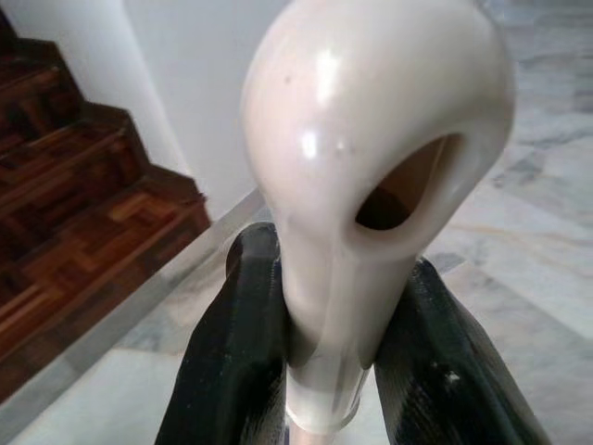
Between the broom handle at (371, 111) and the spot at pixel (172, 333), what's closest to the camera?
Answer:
broom handle at (371, 111)
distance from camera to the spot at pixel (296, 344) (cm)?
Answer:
7.2
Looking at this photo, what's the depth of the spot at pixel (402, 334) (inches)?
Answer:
2.6
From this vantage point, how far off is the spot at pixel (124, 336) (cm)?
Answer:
92.8
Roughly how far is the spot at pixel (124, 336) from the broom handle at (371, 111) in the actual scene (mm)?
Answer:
1023
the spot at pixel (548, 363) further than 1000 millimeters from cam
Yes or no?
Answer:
no
